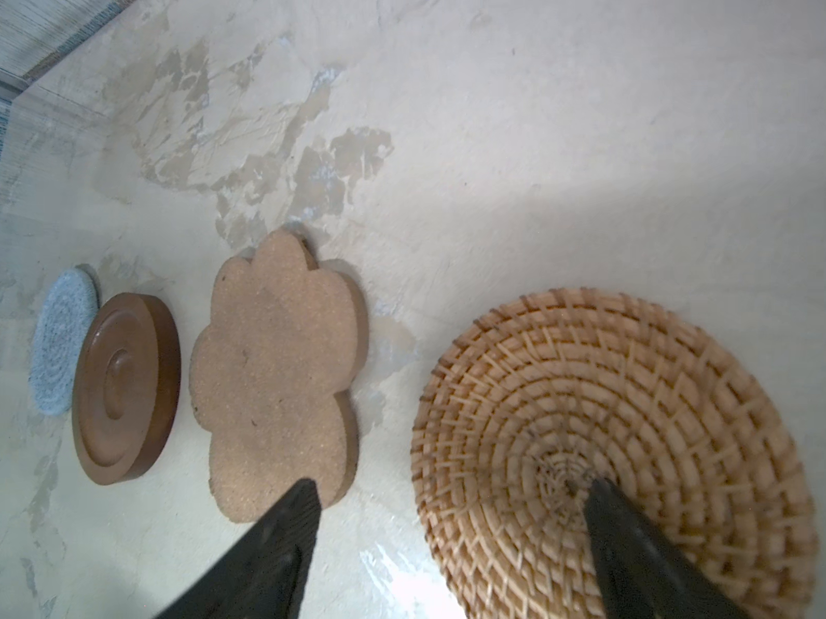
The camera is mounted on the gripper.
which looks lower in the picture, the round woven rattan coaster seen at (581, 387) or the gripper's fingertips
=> In the picture, the gripper's fingertips appear lower than the round woven rattan coaster seen at (581, 387).
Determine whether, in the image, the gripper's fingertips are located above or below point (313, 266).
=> The gripper's fingertips appear below point (313, 266) in the image.
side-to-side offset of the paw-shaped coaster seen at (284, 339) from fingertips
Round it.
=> That's 7 cm to the left.
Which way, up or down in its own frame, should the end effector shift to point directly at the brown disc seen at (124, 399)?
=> In the gripper's own frame, pointing straight at the brown disc seen at (124, 399) requires the gripper to move down.
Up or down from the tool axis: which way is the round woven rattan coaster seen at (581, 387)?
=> In gripper coordinates, pointing straight at the round woven rattan coaster seen at (581, 387) requires the gripper to move up.
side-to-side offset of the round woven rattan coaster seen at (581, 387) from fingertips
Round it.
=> That's 4 cm to the right.
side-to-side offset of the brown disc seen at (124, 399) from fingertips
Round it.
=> That's 20 cm to the left.
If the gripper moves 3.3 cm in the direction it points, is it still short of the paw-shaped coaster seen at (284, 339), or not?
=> yes
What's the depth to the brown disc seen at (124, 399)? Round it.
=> I'd say 22 cm.
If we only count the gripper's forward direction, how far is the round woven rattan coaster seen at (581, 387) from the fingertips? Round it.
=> The round woven rattan coaster seen at (581, 387): 2 cm.
